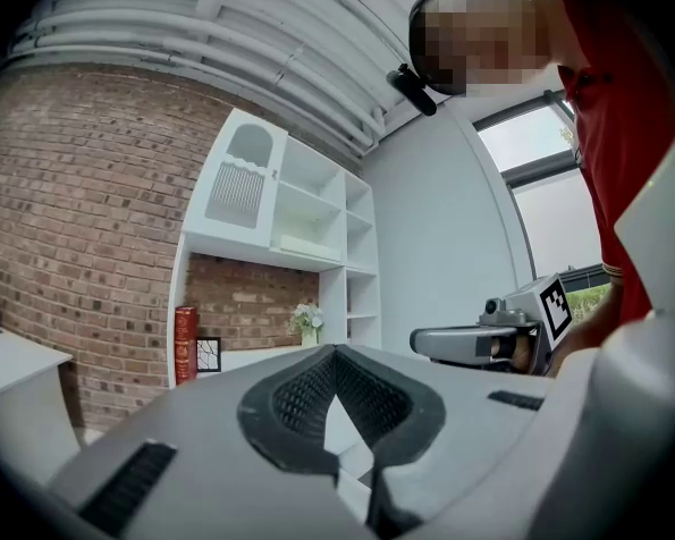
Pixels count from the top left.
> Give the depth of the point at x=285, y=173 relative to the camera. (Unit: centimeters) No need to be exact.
The point at x=285, y=173 is at a depth of 101cm.
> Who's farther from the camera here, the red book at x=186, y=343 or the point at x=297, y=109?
In terms of distance to the camera, between the red book at x=186, y=343 and the point at x=297, y=109 the larger belongs to the point at x=297, y=109.
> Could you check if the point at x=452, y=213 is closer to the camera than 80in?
yep
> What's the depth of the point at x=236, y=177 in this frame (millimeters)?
From the viewpoint of this photo, the point at x=236, y=177 is 543mm away.
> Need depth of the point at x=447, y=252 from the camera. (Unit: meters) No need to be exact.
From where the picture was taken, the point at x=447, y=252 is about 1.09m away.
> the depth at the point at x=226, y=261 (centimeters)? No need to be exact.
The camera is separated from the point at x=226, y=261 by 76cm.
